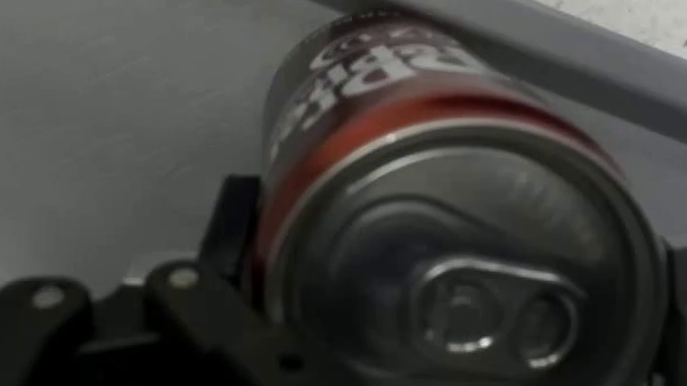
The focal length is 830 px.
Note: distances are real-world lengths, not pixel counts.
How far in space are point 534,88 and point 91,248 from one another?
0.415 feet

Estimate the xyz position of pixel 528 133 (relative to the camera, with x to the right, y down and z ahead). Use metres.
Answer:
(0.027, -0.009, 0.126)

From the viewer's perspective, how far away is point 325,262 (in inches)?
5.12

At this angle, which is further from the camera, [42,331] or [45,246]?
[45,246]

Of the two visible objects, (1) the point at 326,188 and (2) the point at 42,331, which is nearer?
(2) the point at 42,331

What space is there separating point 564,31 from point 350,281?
10.2 cm

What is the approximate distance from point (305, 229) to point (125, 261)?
115 millimetres

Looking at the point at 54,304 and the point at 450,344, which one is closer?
the point at 54,304

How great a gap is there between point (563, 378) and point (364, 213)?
0.138 ft

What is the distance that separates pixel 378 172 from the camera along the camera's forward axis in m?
0.13

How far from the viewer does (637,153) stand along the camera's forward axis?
23.1 centimetres

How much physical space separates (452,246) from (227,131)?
10.3 centimetres

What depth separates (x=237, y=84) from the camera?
0.21 meters

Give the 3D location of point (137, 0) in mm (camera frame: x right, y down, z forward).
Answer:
(-52, -49, 203)

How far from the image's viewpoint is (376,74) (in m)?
0.14

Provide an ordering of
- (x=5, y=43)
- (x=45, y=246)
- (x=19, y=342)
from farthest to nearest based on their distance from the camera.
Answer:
(x=45, y=246), (x=5, y=43), (x=19, y=342)

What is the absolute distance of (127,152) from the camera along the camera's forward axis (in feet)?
0.71

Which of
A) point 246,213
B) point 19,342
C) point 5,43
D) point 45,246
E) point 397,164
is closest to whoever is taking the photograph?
point 19,342

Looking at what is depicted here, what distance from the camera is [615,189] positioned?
0.425ft

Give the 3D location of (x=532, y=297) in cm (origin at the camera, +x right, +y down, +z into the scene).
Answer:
(2.8, 1.6, 13.3)

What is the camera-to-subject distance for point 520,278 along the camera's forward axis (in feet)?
0.43

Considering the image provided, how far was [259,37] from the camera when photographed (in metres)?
0.21
